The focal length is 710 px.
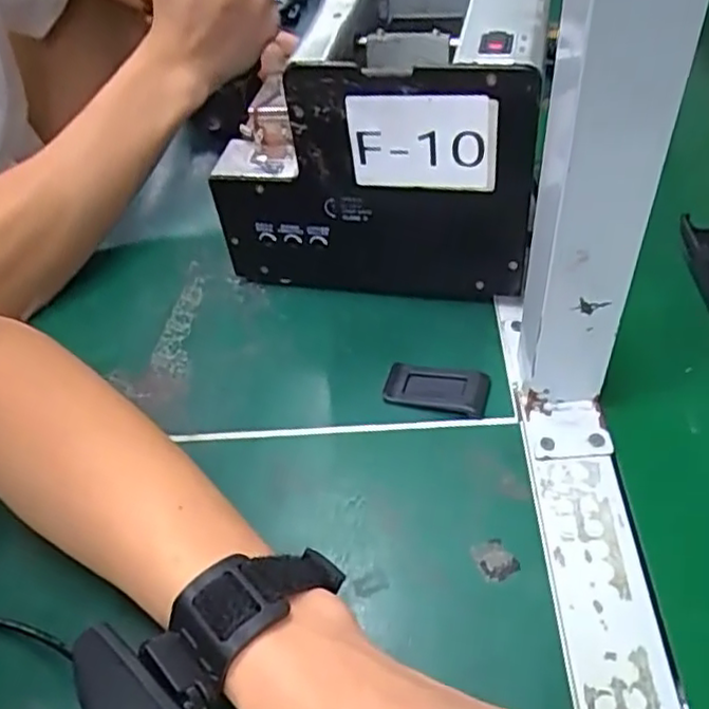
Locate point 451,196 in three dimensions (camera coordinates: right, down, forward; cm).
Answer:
(5.3, -8.5, 38.5)

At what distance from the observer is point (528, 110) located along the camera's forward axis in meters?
0.340

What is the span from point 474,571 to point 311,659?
0.097 meters

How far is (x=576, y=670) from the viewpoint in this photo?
287 millimetres

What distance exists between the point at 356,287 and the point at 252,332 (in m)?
0.071

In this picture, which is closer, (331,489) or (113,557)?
(113,557)

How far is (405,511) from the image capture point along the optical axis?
0.342m

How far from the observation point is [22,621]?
0.316m

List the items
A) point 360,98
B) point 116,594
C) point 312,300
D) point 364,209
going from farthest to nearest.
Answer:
point 312,300 > point 364,209 > point 360,98 > point 116,594

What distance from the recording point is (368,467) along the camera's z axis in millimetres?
363

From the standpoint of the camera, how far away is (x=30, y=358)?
0.352 metres

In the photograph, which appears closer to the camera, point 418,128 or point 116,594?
point 116,594

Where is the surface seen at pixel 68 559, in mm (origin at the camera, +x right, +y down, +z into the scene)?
(-131, 94, 326)

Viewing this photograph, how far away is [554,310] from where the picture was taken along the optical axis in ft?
1.085

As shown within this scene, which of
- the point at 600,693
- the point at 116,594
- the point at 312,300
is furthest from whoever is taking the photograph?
the point at 312,300

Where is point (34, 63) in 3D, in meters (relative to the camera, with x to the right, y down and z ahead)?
(-0.336, -0.305, 0.766)

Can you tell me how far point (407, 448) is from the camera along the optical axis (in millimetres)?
369

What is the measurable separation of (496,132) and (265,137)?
5.52 inches

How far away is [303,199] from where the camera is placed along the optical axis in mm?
406

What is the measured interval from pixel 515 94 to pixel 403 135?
57 mm

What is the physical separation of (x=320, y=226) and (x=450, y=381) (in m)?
0.118

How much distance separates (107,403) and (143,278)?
15.9cm

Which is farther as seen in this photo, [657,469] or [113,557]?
[657,469]
